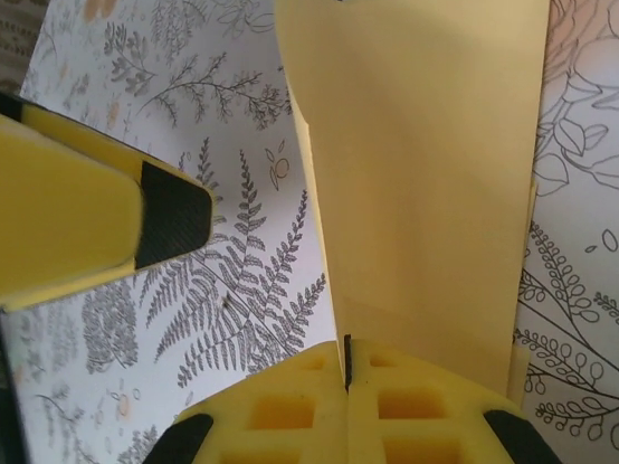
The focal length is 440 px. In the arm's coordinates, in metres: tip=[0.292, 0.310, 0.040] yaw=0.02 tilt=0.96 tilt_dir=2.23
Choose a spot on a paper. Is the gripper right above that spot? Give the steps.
Paper: pixel (424, 243)
Going straight down, the gripper lands at: (400, 355)
Gap right in the image ≈ 0.008 m
Gap up in the image ≈ 0.028 m
Image right, in the arm's axes = (cos(yaw), sin(yaw)) = (cos(0.02), sin(0.02)) = (1.000, 0.020)
Image up, in the arm's axes = (-sin(yaw), cos(yaw)) = (-0.020, 1.000)
Move = gap right * image right + gap up * image up = 0.008 * (1.000, 0.020) + 0.028 * (-0.020, 1.000) = (0.007, 0.028) m
Target = tip + move = (0.292, 0.310) + (0.007, 0.028) = (0.299, 0.338) m
Length of the move = sqrt(0.007^2 + 0.028^2) = 0.029 m
Lined up (within 0.02 m)? 0.029 >= 0.02, so no
